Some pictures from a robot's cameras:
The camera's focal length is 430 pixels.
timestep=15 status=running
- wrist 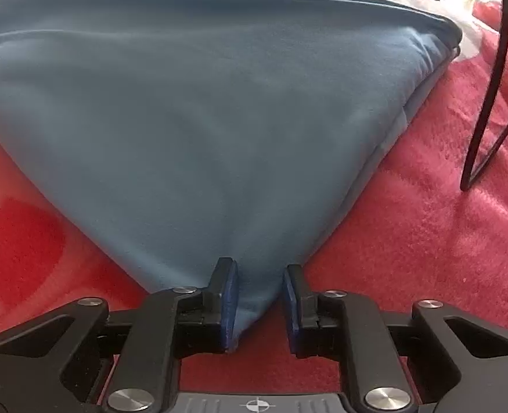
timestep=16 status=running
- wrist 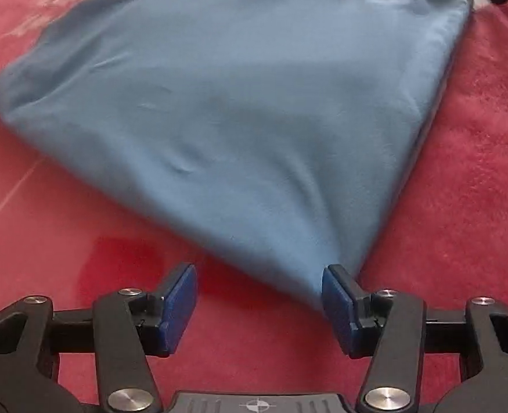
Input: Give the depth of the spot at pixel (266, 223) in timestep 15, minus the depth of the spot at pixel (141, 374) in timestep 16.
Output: 10.5 centimeters.
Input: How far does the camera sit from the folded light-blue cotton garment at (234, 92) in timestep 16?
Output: 23.6 centimeters.
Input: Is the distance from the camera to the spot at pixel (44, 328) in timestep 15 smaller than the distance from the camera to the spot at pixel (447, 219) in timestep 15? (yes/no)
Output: Yes.
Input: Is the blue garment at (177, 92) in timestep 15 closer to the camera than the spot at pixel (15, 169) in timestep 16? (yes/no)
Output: Yes.
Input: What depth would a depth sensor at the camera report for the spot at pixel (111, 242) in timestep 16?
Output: 21.2 centimeters.
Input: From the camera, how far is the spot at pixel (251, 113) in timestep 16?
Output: 22.5 centimeters.
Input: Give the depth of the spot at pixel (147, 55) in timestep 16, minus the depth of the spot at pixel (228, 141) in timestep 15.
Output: 7.7 centimeters.
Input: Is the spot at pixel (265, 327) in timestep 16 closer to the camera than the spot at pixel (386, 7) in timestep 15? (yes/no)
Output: Yes.
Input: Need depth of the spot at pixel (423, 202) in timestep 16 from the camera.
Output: 19.1 centimeters.
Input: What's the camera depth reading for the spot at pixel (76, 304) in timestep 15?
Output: 9.7 centimeters.
